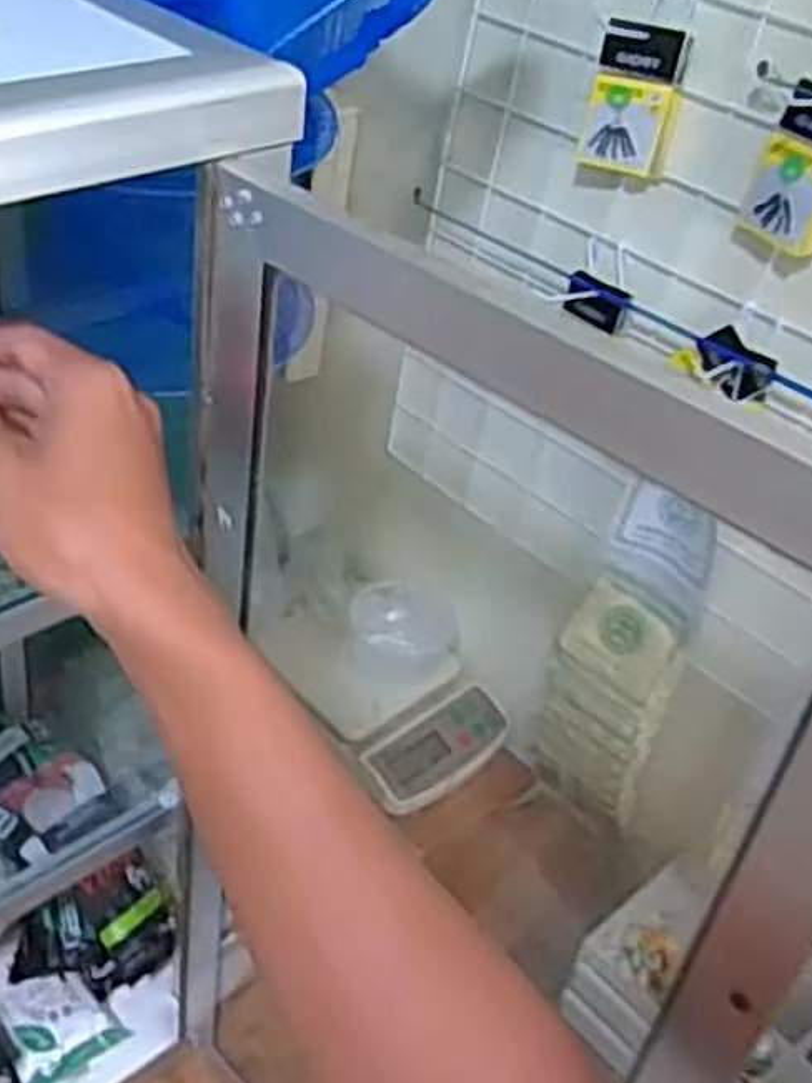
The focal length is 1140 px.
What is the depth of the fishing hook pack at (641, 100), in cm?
75.4
